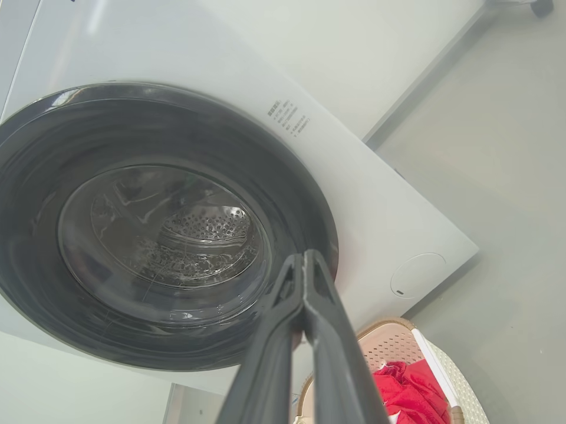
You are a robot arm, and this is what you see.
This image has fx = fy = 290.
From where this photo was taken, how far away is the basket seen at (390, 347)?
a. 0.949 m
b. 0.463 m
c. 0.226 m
b

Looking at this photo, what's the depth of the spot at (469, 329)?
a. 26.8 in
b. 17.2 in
b

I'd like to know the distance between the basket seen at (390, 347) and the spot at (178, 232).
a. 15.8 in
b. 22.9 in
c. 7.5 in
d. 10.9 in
a

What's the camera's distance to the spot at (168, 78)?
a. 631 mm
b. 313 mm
b

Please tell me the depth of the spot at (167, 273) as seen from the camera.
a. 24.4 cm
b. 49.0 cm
b

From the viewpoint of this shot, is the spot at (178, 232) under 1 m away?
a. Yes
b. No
a

